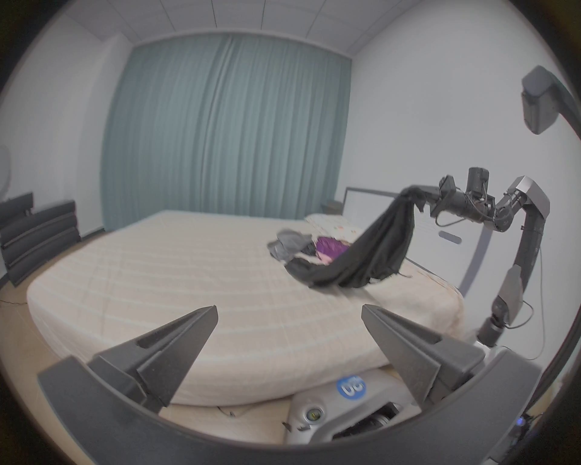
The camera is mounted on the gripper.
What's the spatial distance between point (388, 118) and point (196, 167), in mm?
~2049 mm.
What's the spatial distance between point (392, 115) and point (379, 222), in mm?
~1387 mm.
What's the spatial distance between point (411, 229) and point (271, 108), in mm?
~1949 mm.
